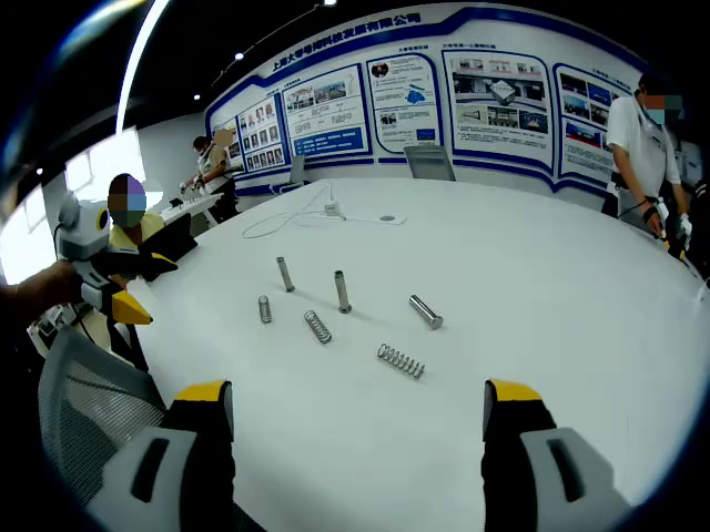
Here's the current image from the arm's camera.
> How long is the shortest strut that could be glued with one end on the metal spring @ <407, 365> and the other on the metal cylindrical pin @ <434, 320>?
Around 47 mm.
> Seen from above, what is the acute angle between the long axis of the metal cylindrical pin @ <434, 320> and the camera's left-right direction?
Around 65 deg.
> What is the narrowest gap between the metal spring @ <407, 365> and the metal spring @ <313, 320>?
Around 60 mm.
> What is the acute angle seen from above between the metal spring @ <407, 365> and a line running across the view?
Around 43 deg.
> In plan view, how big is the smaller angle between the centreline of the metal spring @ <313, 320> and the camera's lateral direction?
Around 56 deg.
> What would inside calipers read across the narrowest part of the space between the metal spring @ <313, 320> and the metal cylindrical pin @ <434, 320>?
Around 106 mm.
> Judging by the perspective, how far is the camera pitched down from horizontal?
Around 30 deg.
